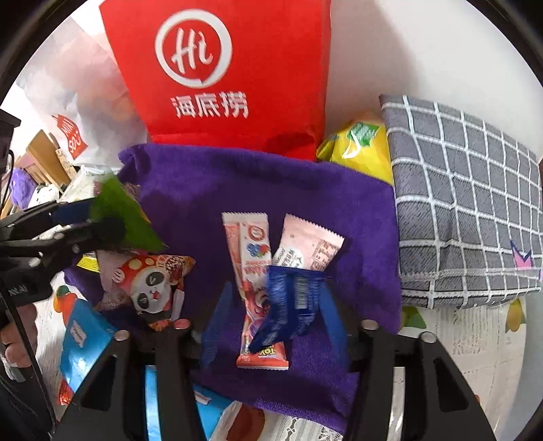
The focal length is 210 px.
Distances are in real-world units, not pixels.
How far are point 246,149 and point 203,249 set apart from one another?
11.4 cm

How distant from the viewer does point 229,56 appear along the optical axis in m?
0.125

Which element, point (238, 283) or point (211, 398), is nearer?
point (211, 398)

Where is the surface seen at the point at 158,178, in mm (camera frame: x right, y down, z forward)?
(-159, -72, 246)

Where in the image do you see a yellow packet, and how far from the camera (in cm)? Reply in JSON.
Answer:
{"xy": [360, 149], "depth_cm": 19.4}

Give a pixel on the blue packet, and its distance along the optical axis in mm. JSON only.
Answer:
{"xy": [288, 305], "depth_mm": 121}

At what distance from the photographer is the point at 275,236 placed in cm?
19.2

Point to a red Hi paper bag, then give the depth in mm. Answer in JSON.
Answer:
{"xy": [224, 71], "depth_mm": 140}

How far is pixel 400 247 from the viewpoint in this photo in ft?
0.503

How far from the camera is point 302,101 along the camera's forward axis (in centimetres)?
15.6

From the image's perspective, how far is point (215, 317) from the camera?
8.1 centimetres

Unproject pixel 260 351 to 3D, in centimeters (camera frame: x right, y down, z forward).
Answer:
(-1.1, 8.6, 13.0)

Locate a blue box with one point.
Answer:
(81,346)

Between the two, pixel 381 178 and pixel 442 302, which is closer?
pixel 442 302

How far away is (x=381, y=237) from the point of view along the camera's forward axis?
159 mm

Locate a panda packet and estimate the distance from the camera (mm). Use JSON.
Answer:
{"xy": [153, 282], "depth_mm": 137}

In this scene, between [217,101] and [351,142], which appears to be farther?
[351,142]

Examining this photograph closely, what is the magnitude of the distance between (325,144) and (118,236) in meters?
0.212

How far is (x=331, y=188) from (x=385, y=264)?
90 mm

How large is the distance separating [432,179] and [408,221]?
0.057 meters

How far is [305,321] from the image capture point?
0.128 m

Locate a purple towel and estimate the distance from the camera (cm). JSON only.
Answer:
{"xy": [272, 190], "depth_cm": 21.6}

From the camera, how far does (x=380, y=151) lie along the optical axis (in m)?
0.188
